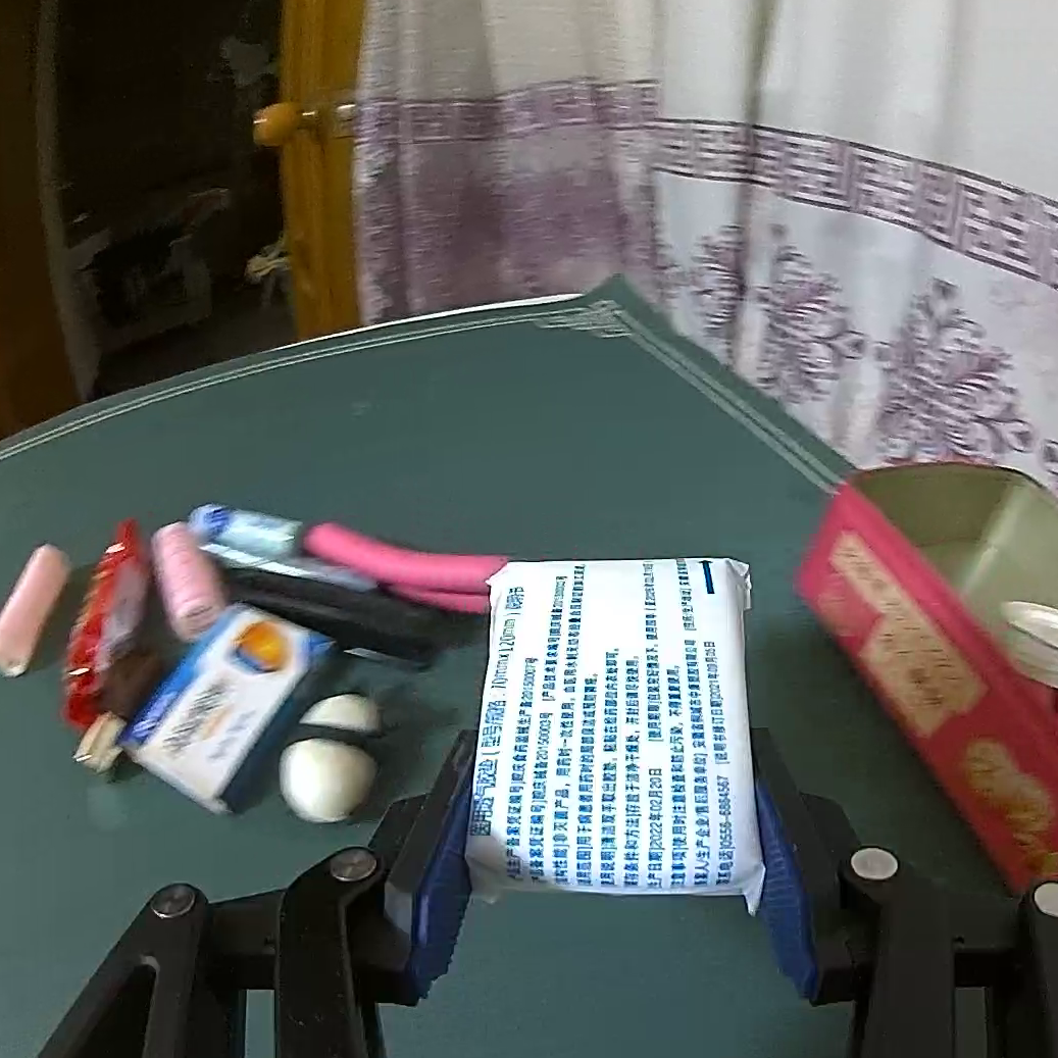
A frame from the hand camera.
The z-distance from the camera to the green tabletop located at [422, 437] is 383 millimeters.
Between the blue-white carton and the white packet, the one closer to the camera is the white packet.
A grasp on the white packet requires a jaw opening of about 49 millimeters.
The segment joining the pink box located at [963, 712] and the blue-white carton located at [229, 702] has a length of 279 millimeters.
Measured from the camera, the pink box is 205 millimeters away.
